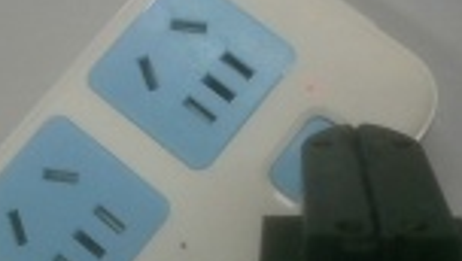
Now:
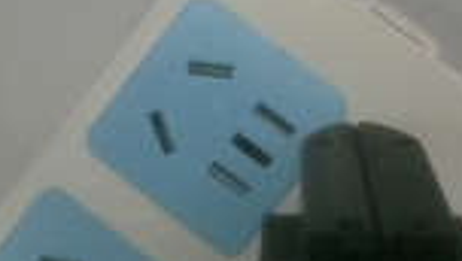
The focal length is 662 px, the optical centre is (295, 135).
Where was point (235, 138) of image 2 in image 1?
[206, 78]
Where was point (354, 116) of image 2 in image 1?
[301, 64]
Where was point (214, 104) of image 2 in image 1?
[191, 53]
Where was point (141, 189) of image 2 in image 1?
[129, 117]
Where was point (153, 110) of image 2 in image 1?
[142, 56]
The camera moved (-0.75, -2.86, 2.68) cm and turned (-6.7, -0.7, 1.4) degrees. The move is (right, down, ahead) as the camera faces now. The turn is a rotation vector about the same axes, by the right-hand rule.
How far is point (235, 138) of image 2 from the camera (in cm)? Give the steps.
Match in image 1: (206, 78)
Lens distortion: small
With the camera's turn undone = (206, 78) rotated by (6.7, 0.7, -1.4) degrees = (210, 1)
Parallax in y = 1 − 138 = -137 px
Pixels from centre = 1 − 135 = -134 px
Depth = (focal length × move down − pixels from centre × move ahead) ÷ parallax = (662 × (-2.86) − (-134) × 2.68) ÷ (-137) = (-1893.32 − (-359.12)) ÷ (-137) = -1534.2 ÷ (-137) = 11.2 cm
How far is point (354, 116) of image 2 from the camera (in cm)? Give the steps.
Match in image 1: (301, 64)
Lens distortion: small
With the camera's turn undone = (301, 64) rotated by (6.7, 0.7, -1.4) degrees = (307, -16)
Parallax in y = -16 − 116 = -132 px
Pixels from centre = -16 − 135 = -151 px
Depth = (focal length × move down − pixels from centre × move ahead) ÷ parallax = (662 × (-2.86) − (-151) × 2.68) ÷ (-132) = (-1893.32 − (-404.68)) ÷ (-132) = -1488.64 ÷ (-132) = 11.3 cm
